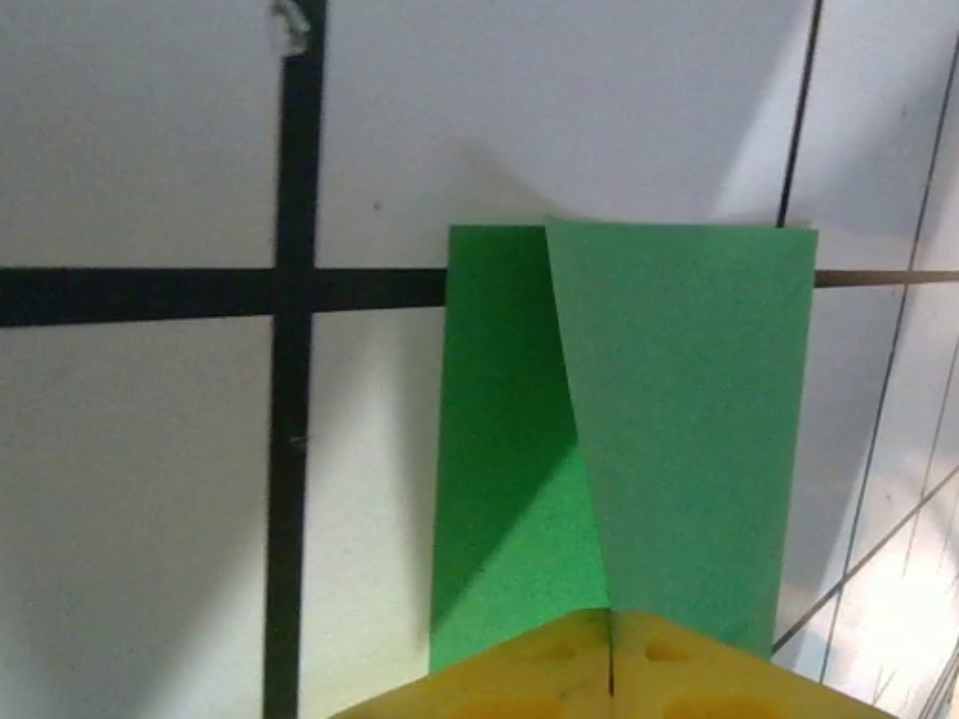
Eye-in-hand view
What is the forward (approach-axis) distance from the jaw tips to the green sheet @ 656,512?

31 mm

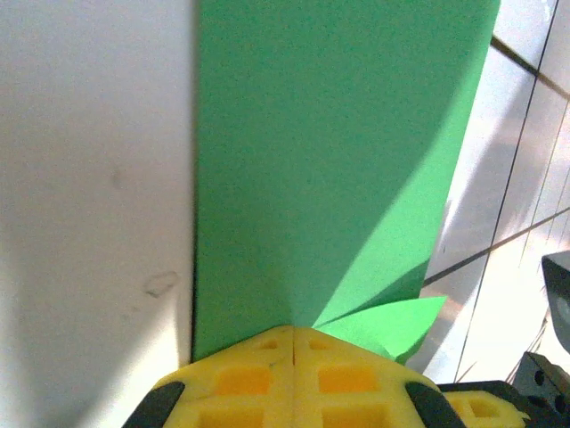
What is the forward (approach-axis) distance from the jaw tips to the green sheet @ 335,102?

15 mm

